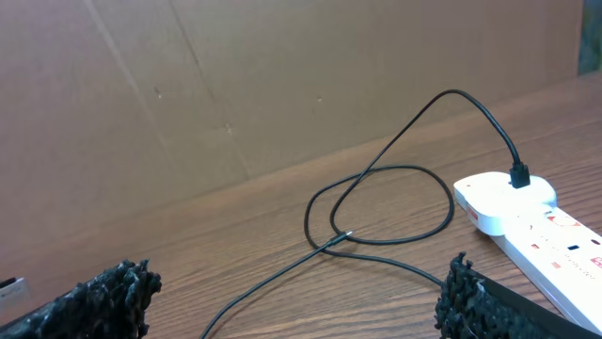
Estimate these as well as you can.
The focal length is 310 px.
* **jaw tips to the white adapter located at 550,245 forward along the gripper's axis:** 13.0cm.
* **sideways move to the white adapter located at 550,245:** Right: 20.7cm.
